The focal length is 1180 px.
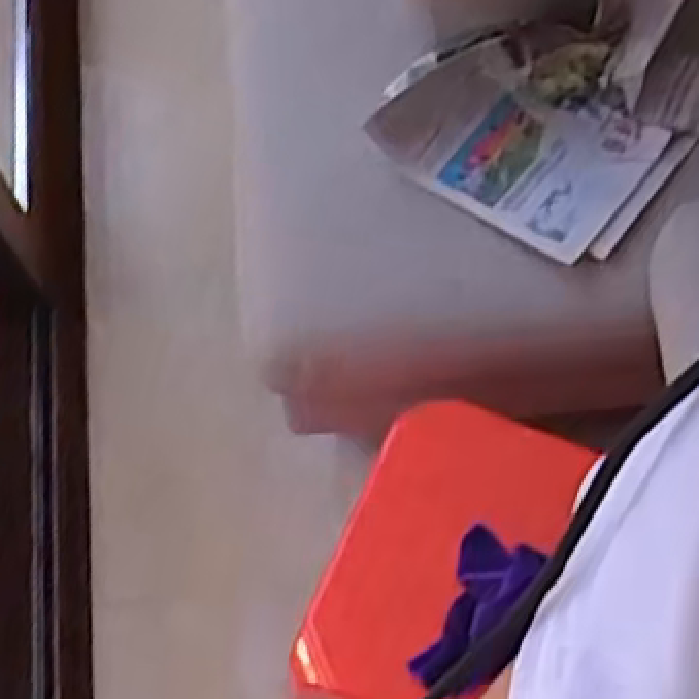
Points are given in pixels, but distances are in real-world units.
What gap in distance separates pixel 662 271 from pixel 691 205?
0.066 meters

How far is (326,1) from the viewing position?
127.9 cm

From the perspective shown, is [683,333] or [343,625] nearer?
[343,625]

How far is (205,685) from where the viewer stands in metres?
1.402

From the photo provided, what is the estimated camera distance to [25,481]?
1.461 metres

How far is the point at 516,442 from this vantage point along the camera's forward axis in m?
0.952

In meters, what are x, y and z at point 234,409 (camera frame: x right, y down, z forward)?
(-0.131, 0.069, 1.340)

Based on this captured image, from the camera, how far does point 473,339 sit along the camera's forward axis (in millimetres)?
1114

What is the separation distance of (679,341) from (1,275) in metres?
0.791

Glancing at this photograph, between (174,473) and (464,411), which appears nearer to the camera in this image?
(464,411)

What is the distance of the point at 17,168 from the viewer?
4.979ft

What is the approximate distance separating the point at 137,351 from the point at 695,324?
1.958ft

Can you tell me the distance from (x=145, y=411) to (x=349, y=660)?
0.512 metres

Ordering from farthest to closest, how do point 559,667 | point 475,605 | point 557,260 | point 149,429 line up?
point 149,429
point 557,260
point 475,605
point 559,667

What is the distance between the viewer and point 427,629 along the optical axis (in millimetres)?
926

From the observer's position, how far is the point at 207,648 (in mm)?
1403

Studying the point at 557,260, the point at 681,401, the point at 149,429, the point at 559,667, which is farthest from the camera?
the point at 149,429

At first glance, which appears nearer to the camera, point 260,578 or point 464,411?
point 464,411

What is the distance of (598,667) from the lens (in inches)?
11.30

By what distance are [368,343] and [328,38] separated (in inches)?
15.50

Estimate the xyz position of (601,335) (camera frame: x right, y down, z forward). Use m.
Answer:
(0.237, -0.013, 1.106)

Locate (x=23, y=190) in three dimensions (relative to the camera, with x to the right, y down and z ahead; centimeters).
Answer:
(-41.5, -20.1, 152.6)

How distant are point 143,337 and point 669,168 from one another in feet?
1.906
